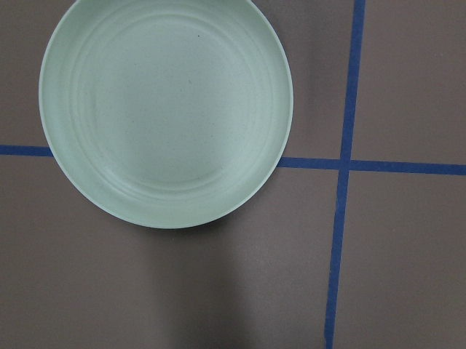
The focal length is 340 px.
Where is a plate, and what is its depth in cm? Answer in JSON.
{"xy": [165, 94], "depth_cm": 32.3}
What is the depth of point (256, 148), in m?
0.32
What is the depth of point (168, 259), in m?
0.35
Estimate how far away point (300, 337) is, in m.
0.36
